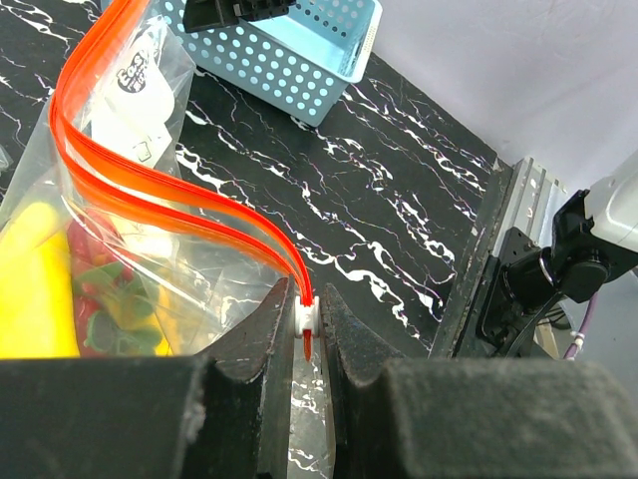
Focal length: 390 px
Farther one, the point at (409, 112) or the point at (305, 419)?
The point at (409, 112)

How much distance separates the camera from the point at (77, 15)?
407 mm

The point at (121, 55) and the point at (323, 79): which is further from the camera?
The point at (323, 79)

